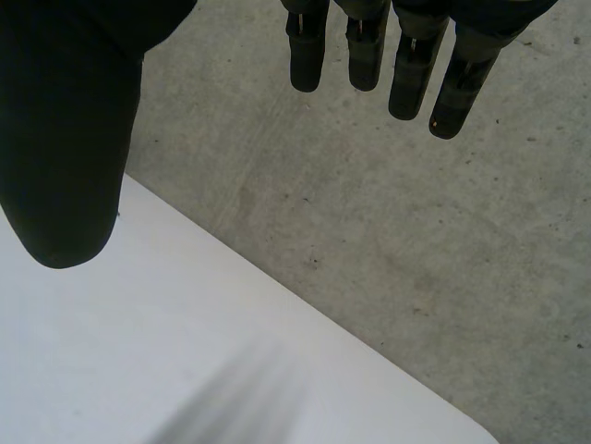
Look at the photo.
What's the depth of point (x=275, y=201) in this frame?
It's 708 mm away.
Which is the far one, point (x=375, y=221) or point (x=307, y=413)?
Point (x=375, y=221), it's more distant.
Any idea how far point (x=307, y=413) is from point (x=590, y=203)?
Best guess: 526 mm.
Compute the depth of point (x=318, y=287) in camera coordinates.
Estimated at 699 mm.
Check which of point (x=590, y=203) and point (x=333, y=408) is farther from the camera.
Point (x=590, y=203) is the farther one.
